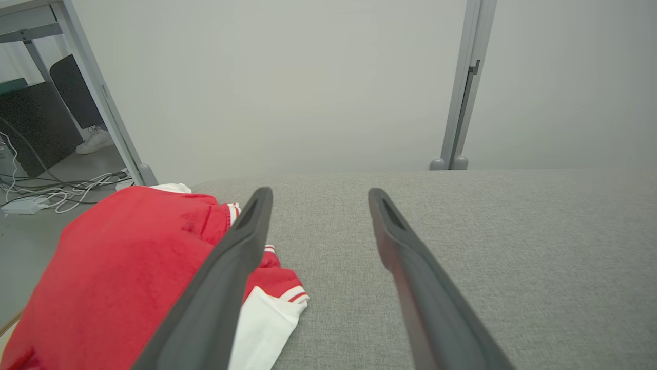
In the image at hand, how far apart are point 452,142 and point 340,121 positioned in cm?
32.1

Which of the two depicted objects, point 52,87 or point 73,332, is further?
point 52,87

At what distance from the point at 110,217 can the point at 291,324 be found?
0.255m

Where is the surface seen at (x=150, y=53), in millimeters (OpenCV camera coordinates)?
(-476, -332, 648)

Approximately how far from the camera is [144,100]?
72.1 centimetres

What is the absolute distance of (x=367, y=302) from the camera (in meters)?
0.235

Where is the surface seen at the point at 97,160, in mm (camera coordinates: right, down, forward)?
(-1417, -112, 1484)

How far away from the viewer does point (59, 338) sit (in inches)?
7.50

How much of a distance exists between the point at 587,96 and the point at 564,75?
0.308ft

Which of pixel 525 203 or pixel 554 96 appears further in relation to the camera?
pixel 554 96

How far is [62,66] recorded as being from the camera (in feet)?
4.663

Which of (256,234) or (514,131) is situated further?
(514,131)

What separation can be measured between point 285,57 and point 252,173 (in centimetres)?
37.0

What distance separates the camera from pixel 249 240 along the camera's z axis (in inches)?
3.01

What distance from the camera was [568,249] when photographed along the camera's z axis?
0.863 feet

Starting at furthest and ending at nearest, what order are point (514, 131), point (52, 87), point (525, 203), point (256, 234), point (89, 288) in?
point (52, 87) > point (514, 131) > point (525, 203) > point (89, 288) > point (256, 234)

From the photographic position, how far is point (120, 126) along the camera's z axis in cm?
77.8

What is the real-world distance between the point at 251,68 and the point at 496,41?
1.955ft

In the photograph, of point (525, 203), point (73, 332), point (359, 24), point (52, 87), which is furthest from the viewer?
point (52, 87)

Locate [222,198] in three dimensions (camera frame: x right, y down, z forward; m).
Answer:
(-0.181, 0.034, 0.426)

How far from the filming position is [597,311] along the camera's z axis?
20.5cm

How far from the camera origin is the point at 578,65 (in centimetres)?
57.6
